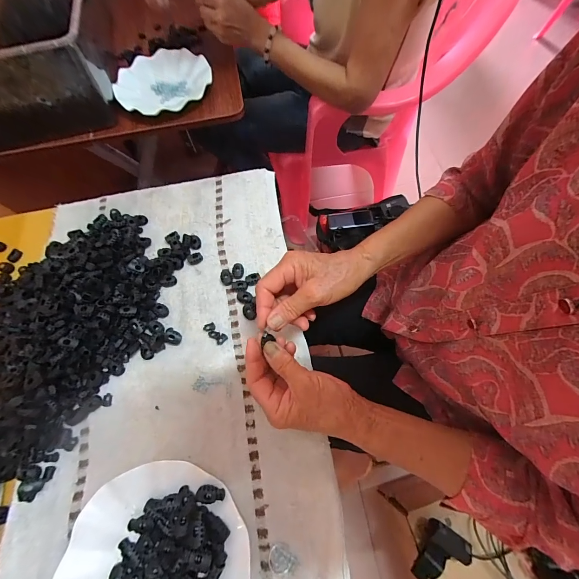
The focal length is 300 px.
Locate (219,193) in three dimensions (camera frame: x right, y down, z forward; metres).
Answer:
(-0.119, -0.163, 0.502)

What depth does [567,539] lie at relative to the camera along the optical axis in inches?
9.20

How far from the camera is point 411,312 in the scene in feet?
1.235

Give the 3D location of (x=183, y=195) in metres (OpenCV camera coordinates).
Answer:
(-0.183, -0.161, 0.508)

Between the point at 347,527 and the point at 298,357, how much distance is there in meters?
0.589

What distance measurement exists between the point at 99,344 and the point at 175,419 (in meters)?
0.139

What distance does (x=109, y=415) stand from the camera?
364 millimetres

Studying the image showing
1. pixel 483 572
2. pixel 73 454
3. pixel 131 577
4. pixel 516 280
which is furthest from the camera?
pixel 483 572

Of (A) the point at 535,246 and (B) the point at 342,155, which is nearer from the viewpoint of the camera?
(A) the point at 535,246

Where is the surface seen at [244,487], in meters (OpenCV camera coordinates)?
(-0.049, 0.219, 0.325)

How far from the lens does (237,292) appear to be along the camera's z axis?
42.1 centimetres

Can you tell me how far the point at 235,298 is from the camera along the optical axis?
1.380ft

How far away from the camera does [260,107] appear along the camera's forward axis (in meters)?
0.718

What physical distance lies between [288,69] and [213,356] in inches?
21.51

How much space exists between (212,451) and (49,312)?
258 millimetres

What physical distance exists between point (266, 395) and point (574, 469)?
0.240 meters

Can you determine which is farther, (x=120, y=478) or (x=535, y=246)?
(x=120, y=478)

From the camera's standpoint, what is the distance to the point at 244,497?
0.321m

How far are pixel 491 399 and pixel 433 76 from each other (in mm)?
609

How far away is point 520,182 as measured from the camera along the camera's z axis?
24.7 centimetres

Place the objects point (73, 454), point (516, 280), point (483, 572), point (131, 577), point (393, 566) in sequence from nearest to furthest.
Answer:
point (516, 280) → point (131, 577) → point (73, 454) → point (483, 572) → point (393, 566)

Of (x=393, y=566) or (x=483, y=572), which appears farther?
(x=393, y=566)

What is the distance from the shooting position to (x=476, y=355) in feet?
0.961
